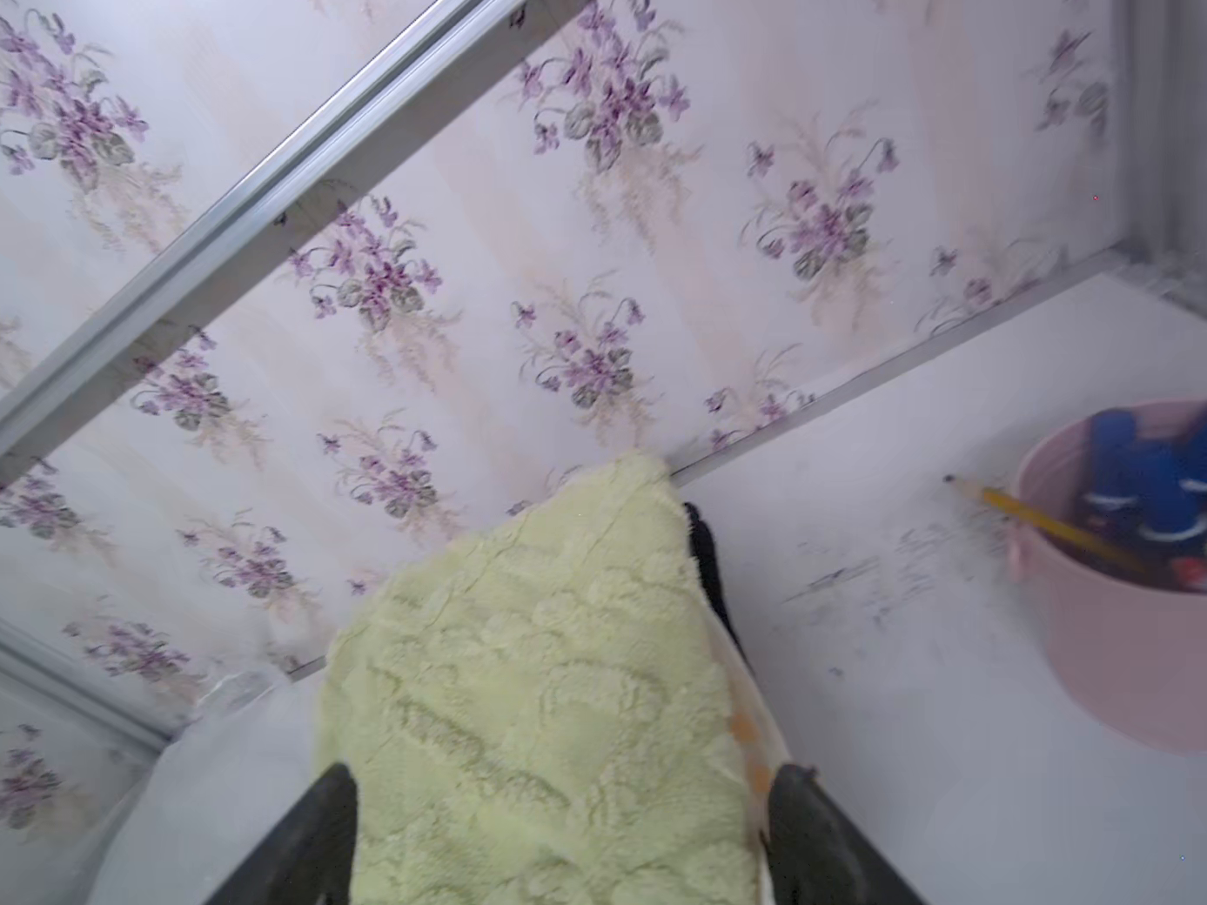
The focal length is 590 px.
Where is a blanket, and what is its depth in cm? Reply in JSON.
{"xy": [565, 811], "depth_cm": 25.6}
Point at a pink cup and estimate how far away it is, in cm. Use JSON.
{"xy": [1192, 638], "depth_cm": 21.1}
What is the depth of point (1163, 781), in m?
0.26
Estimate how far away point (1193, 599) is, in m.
0.20
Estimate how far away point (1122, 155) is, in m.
0.44
